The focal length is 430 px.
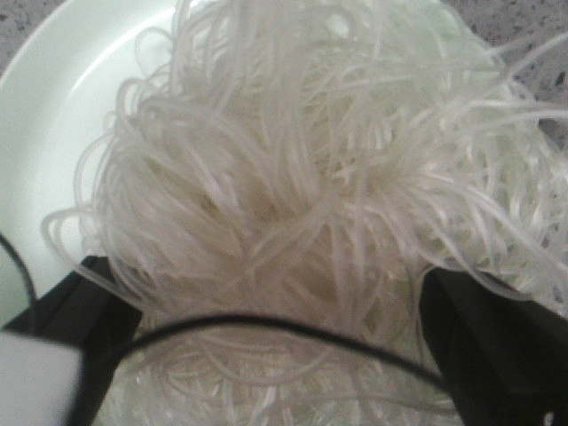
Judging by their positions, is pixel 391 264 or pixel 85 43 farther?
pixel 85 43

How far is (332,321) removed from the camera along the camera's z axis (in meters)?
0.107

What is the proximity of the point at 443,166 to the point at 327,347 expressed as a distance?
0.056 meters

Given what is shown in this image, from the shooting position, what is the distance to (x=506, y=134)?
0.414ft

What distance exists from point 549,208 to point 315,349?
0.260 ft

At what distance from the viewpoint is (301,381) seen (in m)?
0.109

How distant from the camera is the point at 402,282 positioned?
4.24 inches

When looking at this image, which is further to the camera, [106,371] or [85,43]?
[85,43]

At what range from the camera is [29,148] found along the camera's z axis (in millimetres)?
147

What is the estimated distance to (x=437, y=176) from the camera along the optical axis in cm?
11.5

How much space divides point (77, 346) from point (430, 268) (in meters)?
0.078

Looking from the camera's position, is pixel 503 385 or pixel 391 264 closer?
pixel 503 385

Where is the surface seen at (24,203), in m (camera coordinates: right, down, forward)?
(-0.087, 0.003, 0.146)

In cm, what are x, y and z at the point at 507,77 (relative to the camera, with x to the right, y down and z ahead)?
(6.9, -3.6, 13.6)

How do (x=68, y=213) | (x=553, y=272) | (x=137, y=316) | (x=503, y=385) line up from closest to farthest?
(x=503, y=385), (x=137, y=316), (x=553, y=272), (x=68, y=213)

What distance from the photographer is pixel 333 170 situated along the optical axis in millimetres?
114

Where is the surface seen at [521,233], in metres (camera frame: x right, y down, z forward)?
(0.064, 0.011, 0.119)

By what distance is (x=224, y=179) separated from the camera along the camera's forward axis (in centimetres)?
11.1

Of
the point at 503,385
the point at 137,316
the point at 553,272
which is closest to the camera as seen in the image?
the point at 503,385

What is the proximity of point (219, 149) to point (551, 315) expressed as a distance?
8.1 centimetres

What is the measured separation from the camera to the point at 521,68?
0.510 ft

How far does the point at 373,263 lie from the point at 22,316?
0.075 metres

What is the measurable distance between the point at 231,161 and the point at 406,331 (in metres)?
0.061
